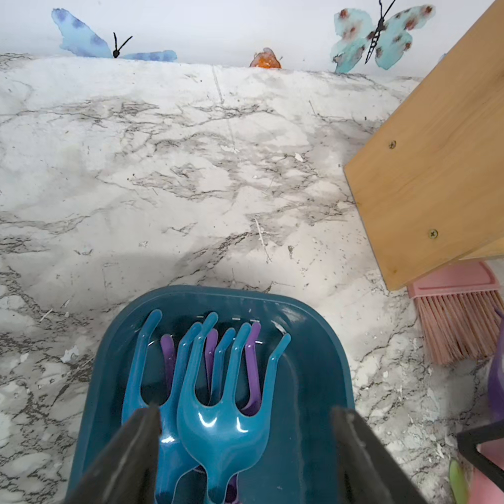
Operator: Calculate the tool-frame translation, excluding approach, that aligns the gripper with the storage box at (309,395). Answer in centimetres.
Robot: It's 5.1cm to the right and 13.6cm down.
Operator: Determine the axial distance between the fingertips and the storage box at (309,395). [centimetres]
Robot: Still 11.9cm.
